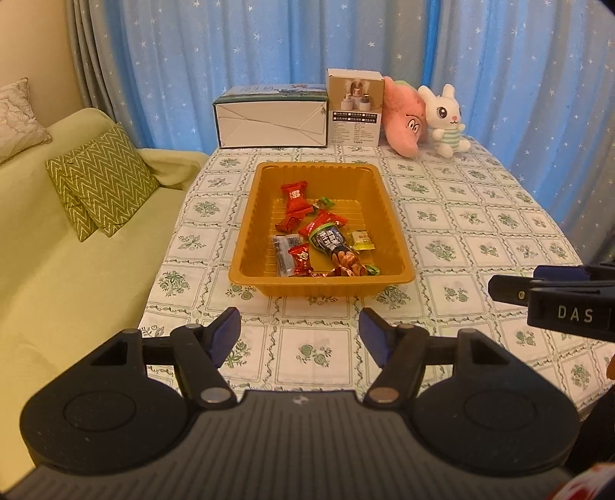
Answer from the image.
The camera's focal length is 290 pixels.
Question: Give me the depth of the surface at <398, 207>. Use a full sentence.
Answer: The camera sees the surface at <398, 207> at a depth of 507 mm.

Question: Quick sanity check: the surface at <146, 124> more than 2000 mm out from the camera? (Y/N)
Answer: N

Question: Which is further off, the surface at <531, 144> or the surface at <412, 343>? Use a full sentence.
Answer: Of the surface at <531, 144> and the surface at <412, 343>, the more distant from the viewpoint is the surface at <531, 144>.

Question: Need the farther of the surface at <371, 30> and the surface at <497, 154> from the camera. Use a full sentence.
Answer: Checking the surface at <371, 30> against the surface at <497, 154>, the farther from the camera turns out to be the surface at <497, 154>.

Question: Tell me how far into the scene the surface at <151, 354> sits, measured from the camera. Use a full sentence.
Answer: From the viewpoint of this photo, the surface at <151, 354> is 81 mm away.

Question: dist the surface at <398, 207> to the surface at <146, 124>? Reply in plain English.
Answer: Straight-line distance, the surface at <398, 207> to the surface at <146, 124>: 1260 mm.

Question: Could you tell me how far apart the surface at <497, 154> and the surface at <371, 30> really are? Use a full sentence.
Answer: The distance of the surface at <497, 154> from the surface at <371, 30> is about 631 mm.

